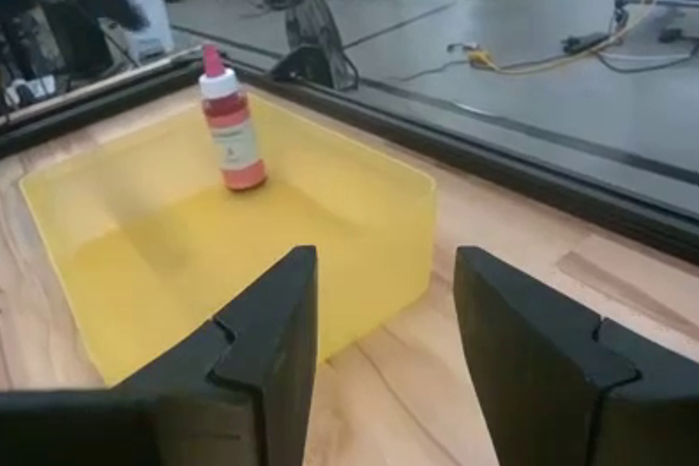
Input: Going by the picture, should the red food coloring bottle seen at x=228, y=124 be shifted right or left to make it less off-centre?
Output: Right
Input: With columns numbered from the left edge, is the column shift that would bring the red food coloring bottle seen at x=228, y=124 to the centre positive or negative?
Output: Positive
